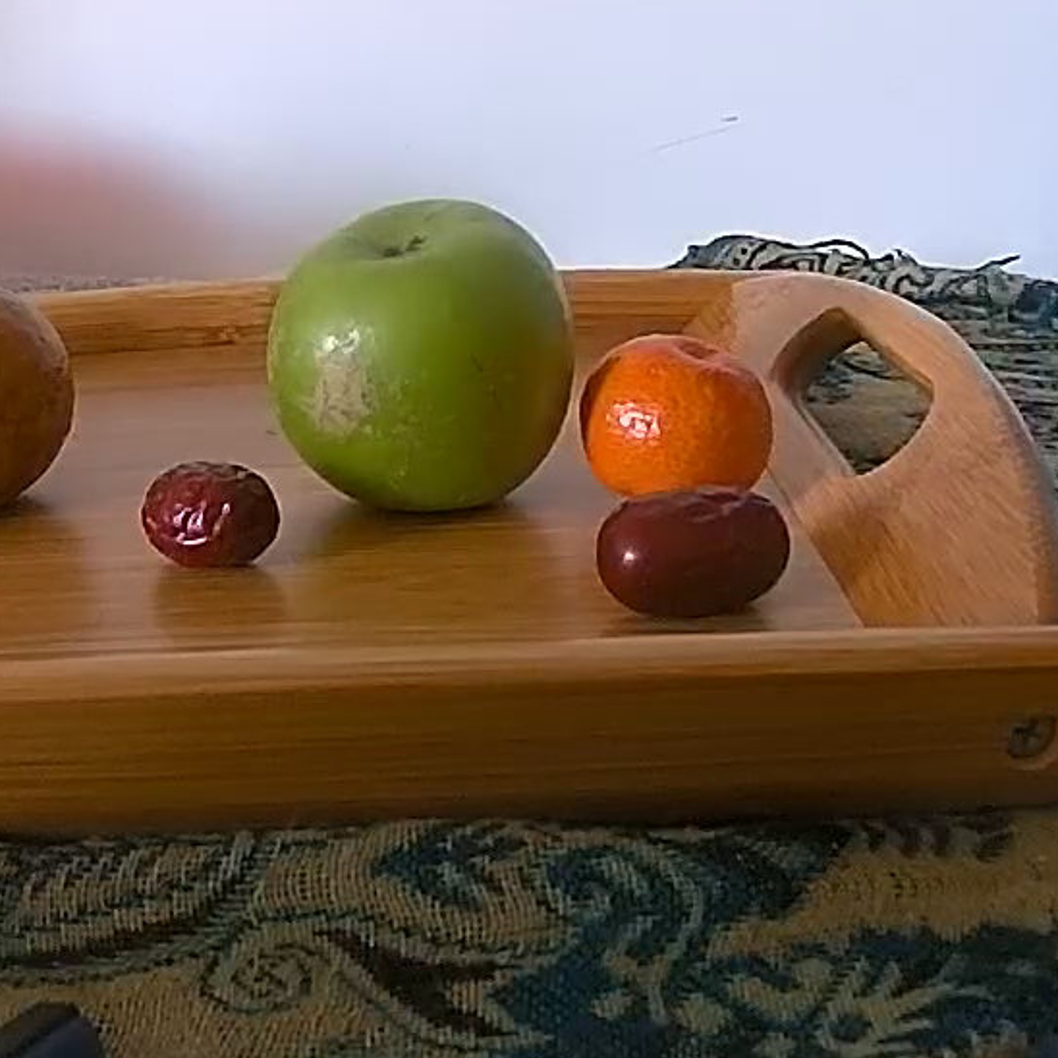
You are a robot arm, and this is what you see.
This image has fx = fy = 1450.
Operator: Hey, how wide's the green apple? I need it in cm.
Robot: The green apple: about 5.7 cm.
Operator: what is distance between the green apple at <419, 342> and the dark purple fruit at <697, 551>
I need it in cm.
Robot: 6.5 cm or so.
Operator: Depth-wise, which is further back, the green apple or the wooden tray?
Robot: The green apple, it's more distant.
